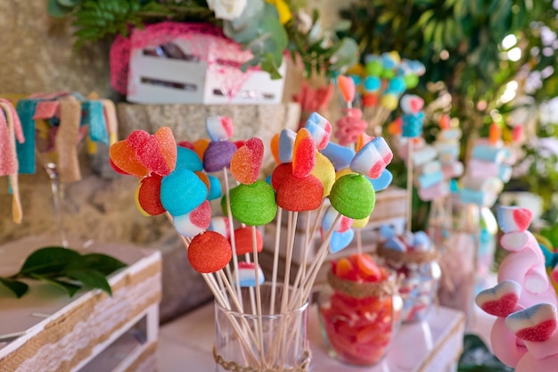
> Range to the glass jar of candy at (x=359, y=310)?
about 0.776 metres
> The red gummy heart at (x=303, y=153) — how long is it?
about 0.040 metres
> Is the glass jar of candy at (x=359, y=310) more than 0.2 metres in width? Reply YES or NO.
NO
> The colorful candy arrangement at (x=251, y=202): how wide?
about 0.214 metres
> Okay, the gummy candy on stick at (x=410, y=132) versus the colorful candy arrangement at (x=251, y=202): which one's closer to the camera?
the colorful candy arrangement
> What distance separates the red gummy heart at (x=303, y=153) from the camera?
about 0.572 metres
